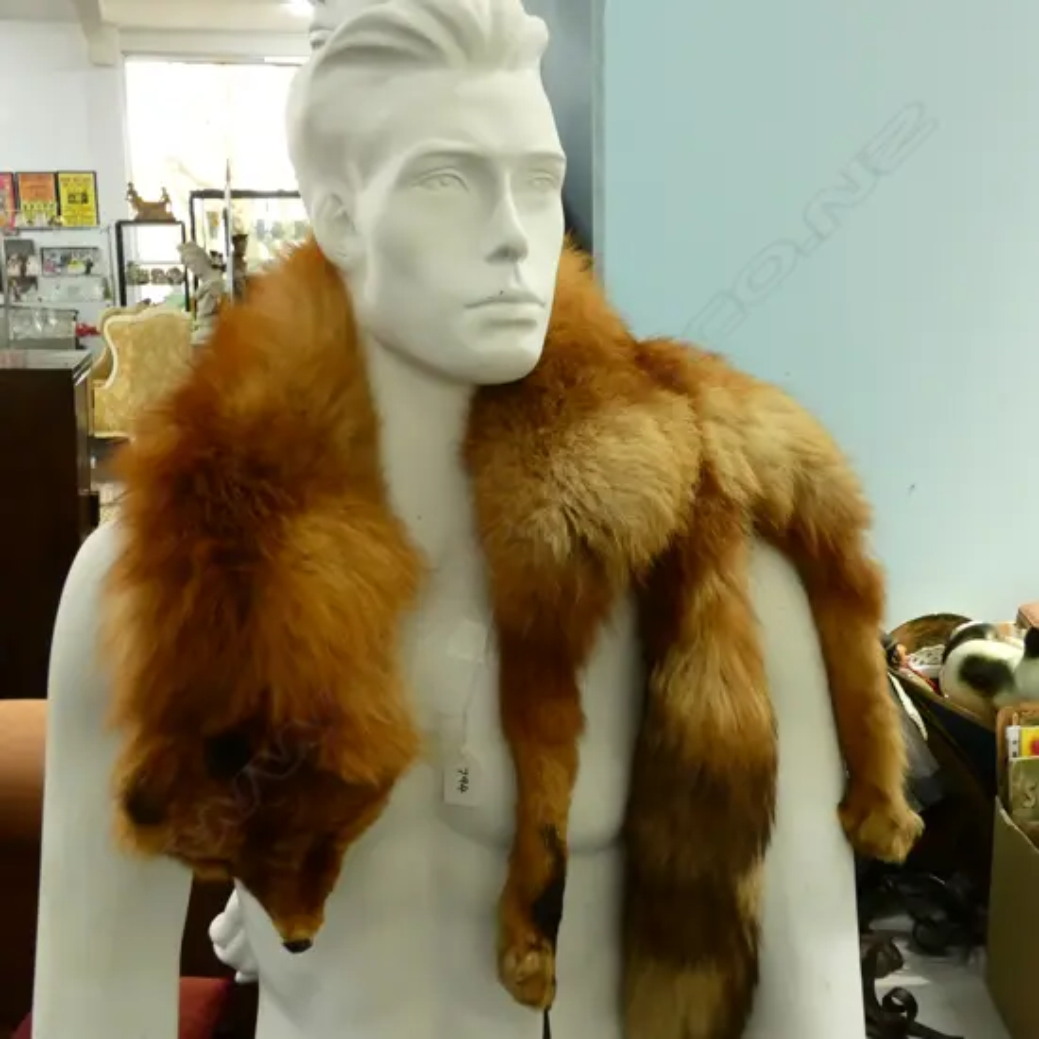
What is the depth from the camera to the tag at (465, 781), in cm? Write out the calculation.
Edges: (463, 749), (463, 806)
Real size across the line of sight ≈ 3.4 cm
Size in the image = 806 − 749 = 57 px
Focal length ≈ 1440 px
Depth = focal length × real size ÷ size in the image = 1440 × 3.4 ÷ 57 = 85.9 cm
